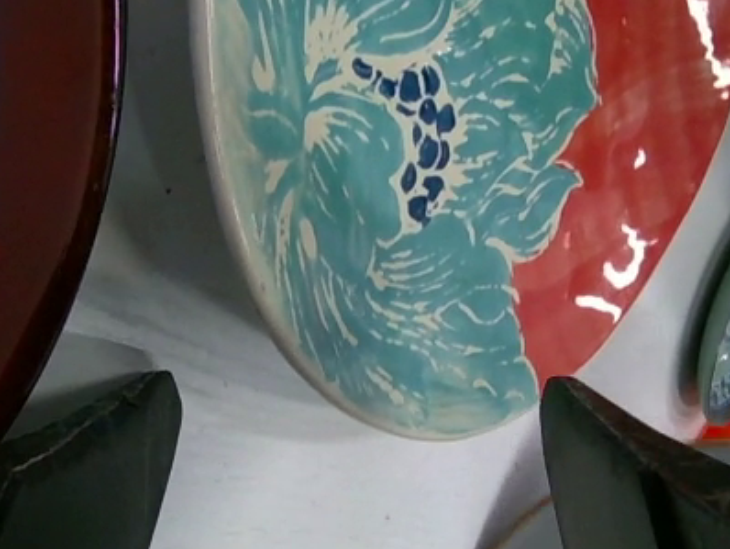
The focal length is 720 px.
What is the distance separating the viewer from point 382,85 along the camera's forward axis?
15.4cm

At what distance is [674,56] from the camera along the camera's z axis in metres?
0.233

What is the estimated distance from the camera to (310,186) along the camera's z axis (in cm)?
14.0

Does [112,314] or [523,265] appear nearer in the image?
[112,314]

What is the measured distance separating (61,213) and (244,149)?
1.16 inches

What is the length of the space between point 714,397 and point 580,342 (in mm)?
252

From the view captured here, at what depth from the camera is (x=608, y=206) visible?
23.5 cm

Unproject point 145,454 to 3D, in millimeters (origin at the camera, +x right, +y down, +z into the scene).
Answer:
(-40, 33, 130)

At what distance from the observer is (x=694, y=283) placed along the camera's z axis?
36.7 centimetres

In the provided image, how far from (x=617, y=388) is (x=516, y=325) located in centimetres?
15.0

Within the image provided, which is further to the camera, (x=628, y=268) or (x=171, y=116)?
(x=628, y=268)

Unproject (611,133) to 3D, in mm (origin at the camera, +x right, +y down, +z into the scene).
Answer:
(78, -45, 228)

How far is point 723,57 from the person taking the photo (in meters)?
0.241

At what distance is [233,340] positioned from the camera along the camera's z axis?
0.161 meters

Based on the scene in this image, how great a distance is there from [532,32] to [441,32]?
0.037 meters

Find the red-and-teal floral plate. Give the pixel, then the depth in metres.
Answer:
(580, 138), 0.220 metres

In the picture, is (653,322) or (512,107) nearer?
(512,107)

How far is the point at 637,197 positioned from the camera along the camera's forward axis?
24.0 cm
